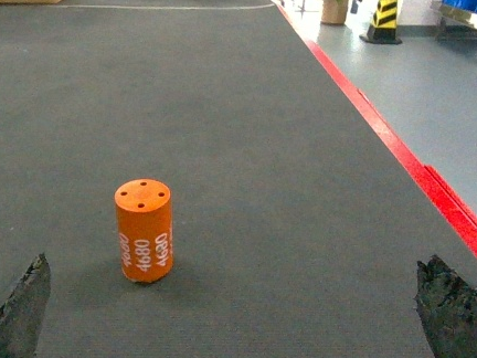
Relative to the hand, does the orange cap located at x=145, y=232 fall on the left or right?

left

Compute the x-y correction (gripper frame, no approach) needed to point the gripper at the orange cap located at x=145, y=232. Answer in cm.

4.6 to the left, then 16.0 down

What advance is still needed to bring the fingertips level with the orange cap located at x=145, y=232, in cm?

19.1

